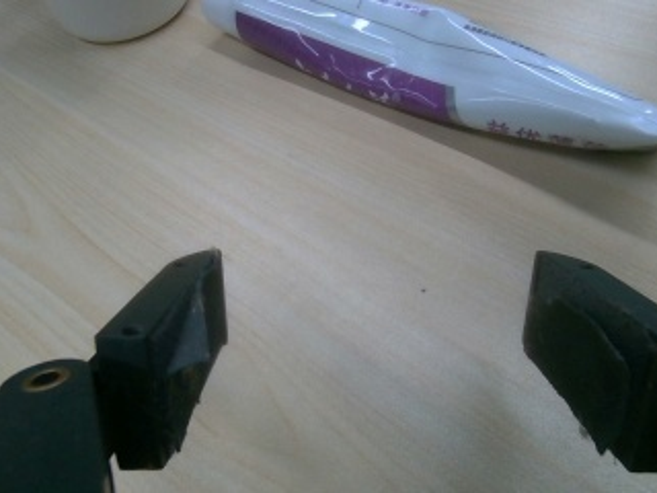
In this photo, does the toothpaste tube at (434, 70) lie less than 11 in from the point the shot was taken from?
Yep.

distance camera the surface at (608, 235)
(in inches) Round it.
6 in.

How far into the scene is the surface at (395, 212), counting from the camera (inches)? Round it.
6 in.

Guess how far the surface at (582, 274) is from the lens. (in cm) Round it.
8 cm.

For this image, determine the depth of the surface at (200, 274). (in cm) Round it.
8 cm.

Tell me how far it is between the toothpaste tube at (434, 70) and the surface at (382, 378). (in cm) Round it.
11 cm.

